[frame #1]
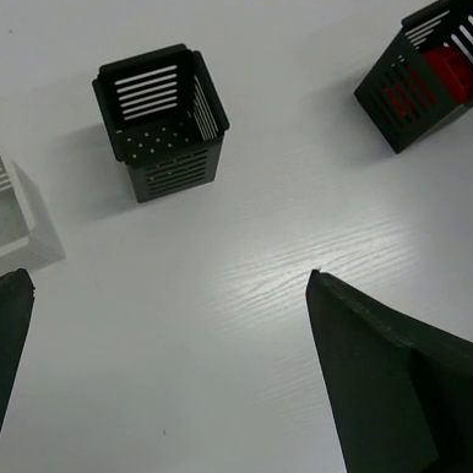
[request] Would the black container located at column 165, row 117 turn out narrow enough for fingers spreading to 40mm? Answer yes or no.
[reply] no
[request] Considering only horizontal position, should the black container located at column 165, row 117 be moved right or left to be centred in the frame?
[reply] right
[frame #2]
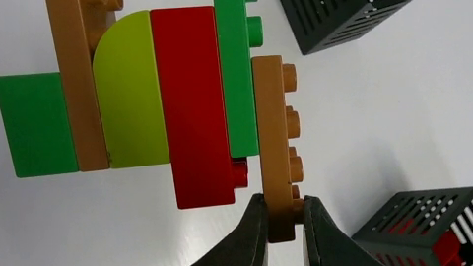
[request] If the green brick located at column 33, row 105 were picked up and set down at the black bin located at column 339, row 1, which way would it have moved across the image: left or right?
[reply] right
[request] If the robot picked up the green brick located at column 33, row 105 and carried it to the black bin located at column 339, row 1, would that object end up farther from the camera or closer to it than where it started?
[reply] farther
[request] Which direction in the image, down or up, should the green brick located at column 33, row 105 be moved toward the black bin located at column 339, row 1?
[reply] up
